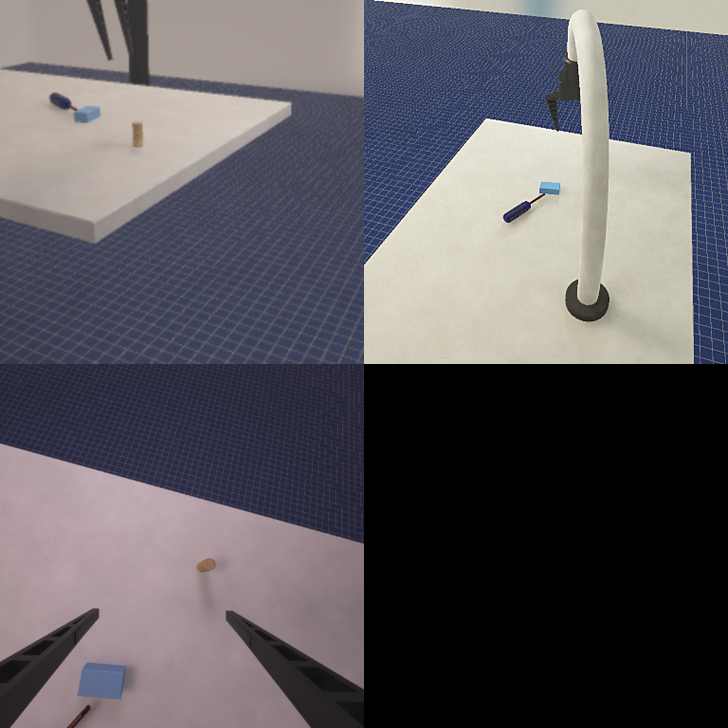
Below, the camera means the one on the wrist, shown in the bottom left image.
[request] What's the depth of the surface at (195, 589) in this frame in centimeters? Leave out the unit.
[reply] 27.5
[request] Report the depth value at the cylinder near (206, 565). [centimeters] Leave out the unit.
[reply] 24.6
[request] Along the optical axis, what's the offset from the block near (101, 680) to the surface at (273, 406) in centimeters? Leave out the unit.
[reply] 147.0
